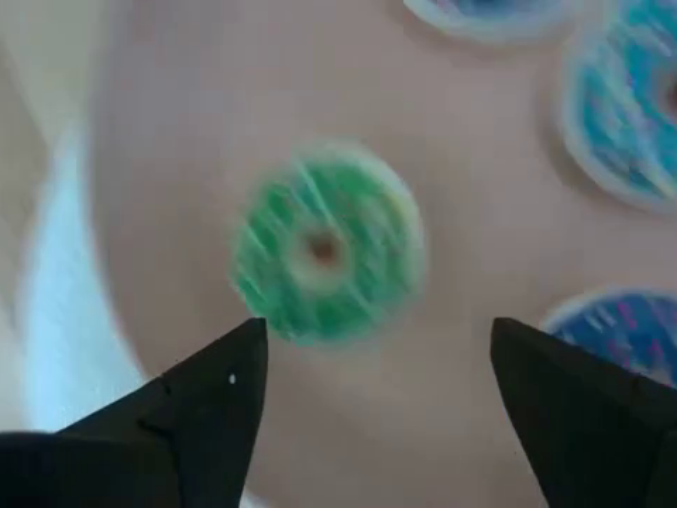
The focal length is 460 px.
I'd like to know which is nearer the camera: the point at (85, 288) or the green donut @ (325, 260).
green donut @ (325, 260)
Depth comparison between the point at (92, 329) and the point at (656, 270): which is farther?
point at (92, 329)
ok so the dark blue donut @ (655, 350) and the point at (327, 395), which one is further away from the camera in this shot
point at (327, 395)
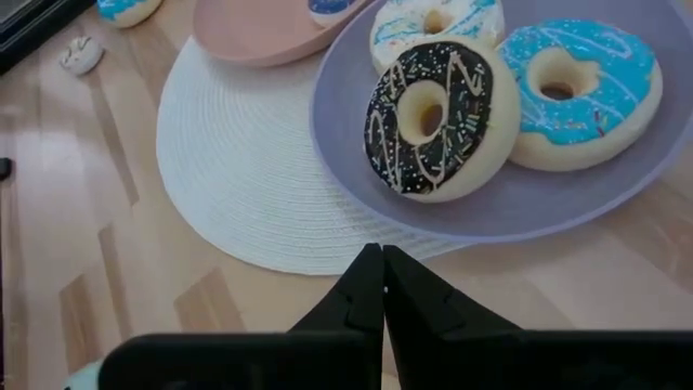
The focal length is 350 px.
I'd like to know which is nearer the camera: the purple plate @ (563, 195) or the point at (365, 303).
point at (365, 303)
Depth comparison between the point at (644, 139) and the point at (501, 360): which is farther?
point at (644, 139)
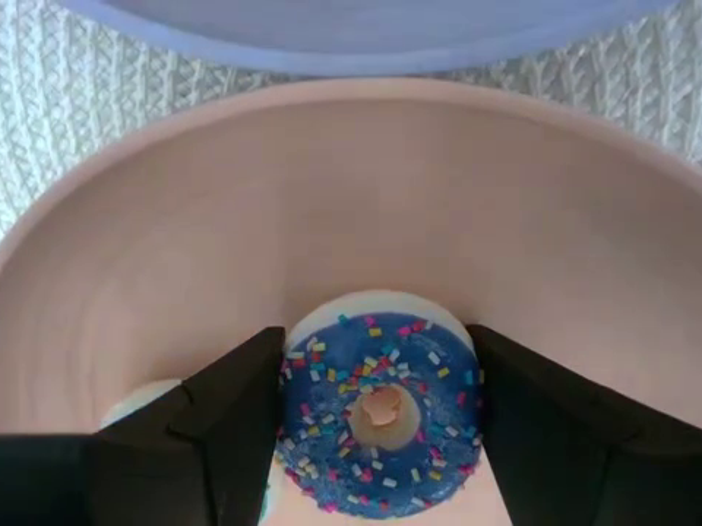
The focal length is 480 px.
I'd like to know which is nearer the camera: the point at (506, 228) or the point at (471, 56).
point at (471, 56)
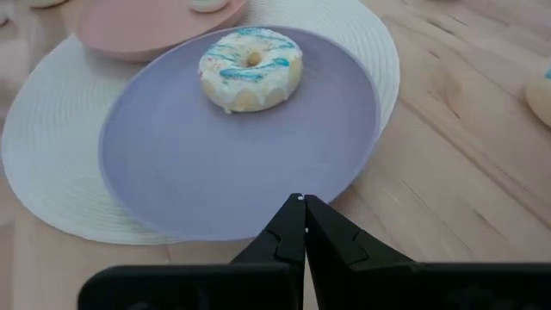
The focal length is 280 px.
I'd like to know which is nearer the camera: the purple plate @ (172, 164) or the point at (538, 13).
purple plate @ (172, 164)
